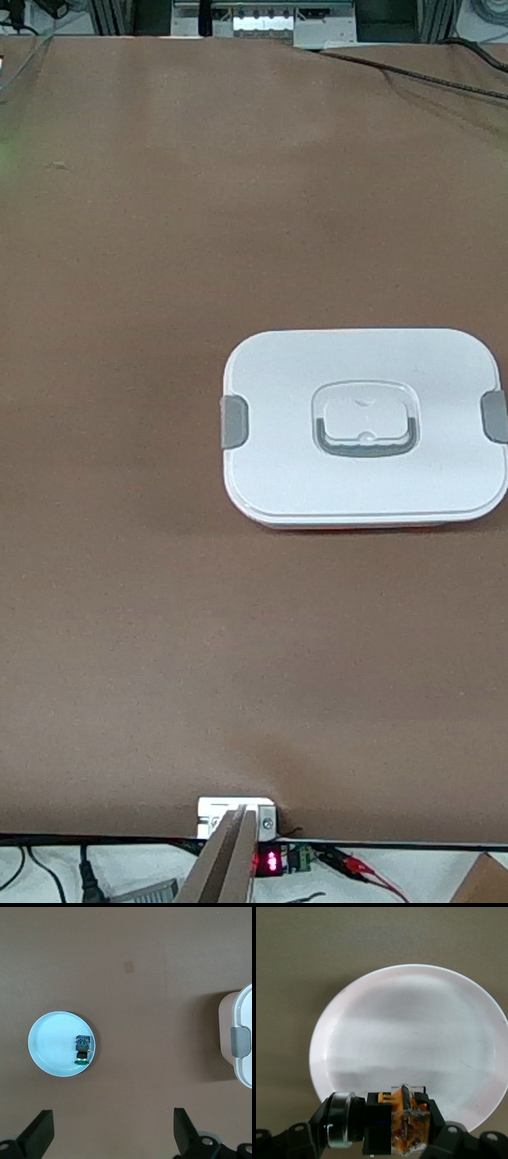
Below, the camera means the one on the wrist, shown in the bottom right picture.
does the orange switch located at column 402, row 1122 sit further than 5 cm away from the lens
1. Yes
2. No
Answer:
1
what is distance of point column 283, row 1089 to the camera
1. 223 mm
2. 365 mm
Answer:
1
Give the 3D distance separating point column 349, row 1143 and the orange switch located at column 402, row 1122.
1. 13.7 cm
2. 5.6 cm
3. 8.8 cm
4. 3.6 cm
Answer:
4
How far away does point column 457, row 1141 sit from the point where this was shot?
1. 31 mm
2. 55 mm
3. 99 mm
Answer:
3
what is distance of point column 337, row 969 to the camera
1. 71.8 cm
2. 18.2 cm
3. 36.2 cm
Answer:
2
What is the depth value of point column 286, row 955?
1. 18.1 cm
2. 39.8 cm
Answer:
1
